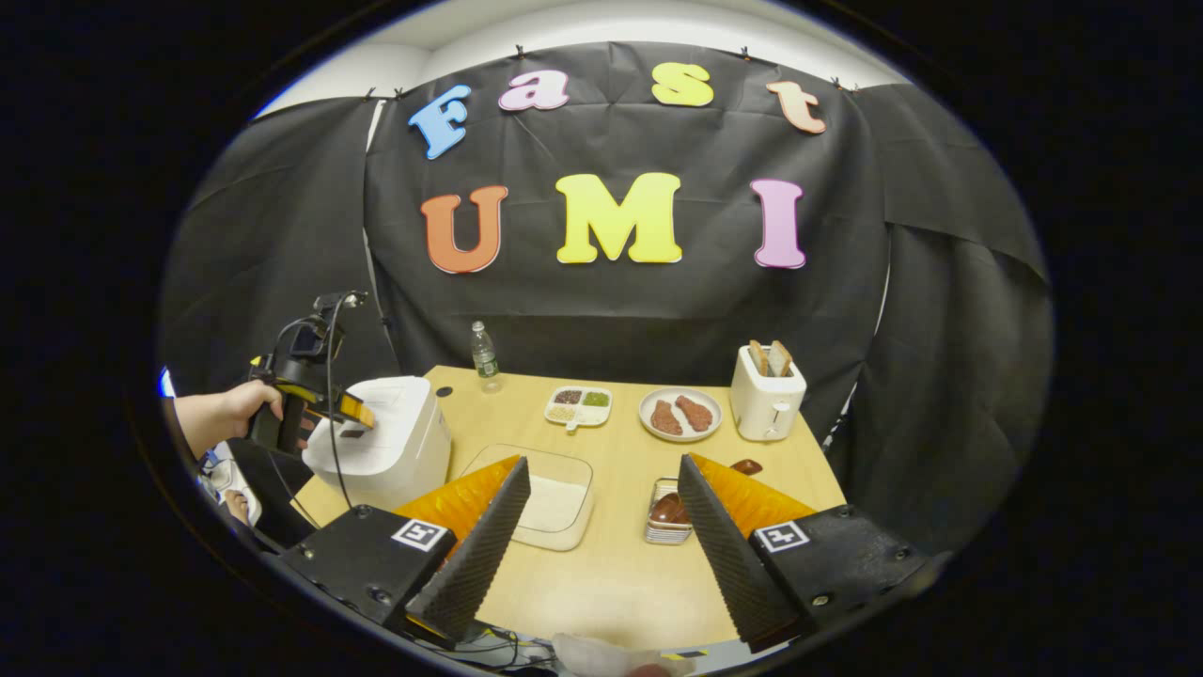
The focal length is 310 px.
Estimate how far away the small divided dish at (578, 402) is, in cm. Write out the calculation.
True size ~ 16.5 cm
Edges: (545, 409), (611, 409)
Size in pixels = 611 - 545 = 66 px
Distance = focal length * true size / size in pixels = 310 * 16.5 / 66 = 77.5 cm
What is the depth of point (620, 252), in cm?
84.0
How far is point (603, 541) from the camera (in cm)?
38.5
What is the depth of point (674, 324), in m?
0.887
